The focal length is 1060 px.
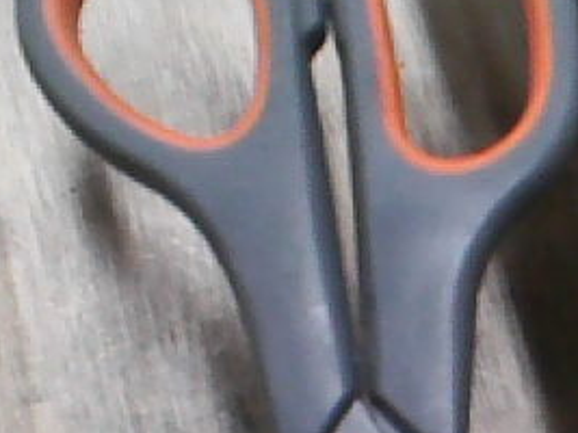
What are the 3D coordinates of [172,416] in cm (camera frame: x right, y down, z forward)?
(-2.1, 3.5, 18.8)

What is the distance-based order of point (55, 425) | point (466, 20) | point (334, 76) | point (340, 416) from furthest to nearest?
point (466, 20) > point (334, 76) > point (55, 425) > point (340, 416)

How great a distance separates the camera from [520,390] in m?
0.21

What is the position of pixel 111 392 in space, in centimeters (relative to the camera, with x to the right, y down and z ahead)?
(-3.1, 3.1, 18.7)

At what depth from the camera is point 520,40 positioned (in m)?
0.23

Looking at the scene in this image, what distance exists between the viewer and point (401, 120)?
0.13 metres

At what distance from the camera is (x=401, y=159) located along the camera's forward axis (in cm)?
12.5

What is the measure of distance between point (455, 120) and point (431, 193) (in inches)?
3.94

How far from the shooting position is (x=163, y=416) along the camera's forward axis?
0.19 meters

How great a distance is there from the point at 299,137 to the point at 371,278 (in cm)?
1.8

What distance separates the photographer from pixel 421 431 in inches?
4.30

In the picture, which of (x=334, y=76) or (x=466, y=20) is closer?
(x=334, y=76)

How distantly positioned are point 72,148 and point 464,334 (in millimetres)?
99

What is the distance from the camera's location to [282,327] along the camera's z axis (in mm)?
113

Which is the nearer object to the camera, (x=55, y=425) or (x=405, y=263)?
(x=405, y=263)

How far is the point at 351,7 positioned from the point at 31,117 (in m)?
0.09

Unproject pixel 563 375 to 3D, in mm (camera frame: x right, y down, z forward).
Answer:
(56, 32, 211)

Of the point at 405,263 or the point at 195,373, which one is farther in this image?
the point at 195,373

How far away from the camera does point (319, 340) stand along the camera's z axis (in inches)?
4.36

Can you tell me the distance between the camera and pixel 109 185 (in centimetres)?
19.7

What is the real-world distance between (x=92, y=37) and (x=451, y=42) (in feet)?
0.25

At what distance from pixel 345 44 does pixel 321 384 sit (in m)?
0.04

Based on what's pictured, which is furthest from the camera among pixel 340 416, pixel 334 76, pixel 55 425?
pixel 334 76
